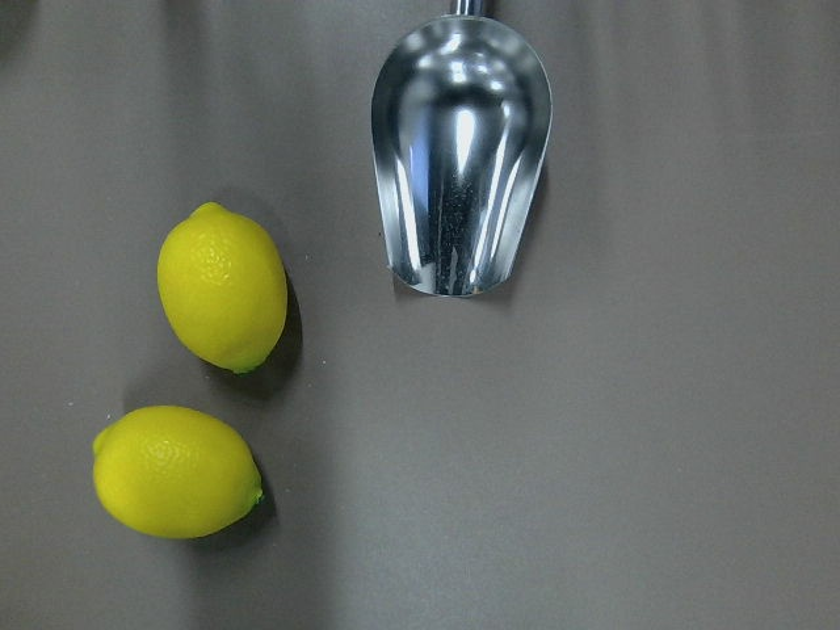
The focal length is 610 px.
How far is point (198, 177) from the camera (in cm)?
37.1
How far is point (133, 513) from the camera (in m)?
0.313
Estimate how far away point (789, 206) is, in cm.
36.3
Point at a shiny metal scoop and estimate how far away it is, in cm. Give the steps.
Pixel: (462, 95)
Endpoints: (374, 148), (544, 148)
Apparent size = 544 − 374 = 170 px
Real size ≈ 9.4 cm
Depth = focal length × real size / apparent size = 610 × 9.4 / 170 = 33.7 cm
